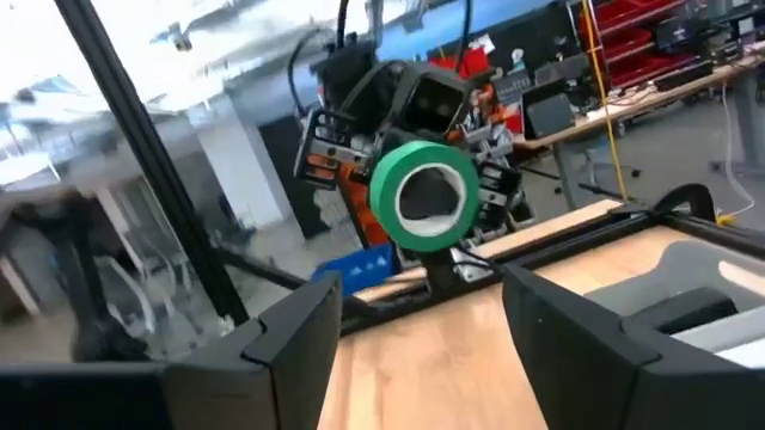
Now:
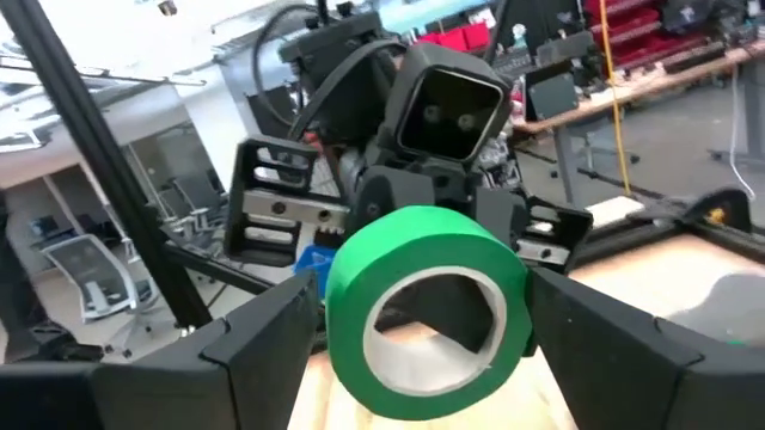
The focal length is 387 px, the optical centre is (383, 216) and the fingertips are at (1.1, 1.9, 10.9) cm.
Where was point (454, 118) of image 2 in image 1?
[436, 107]
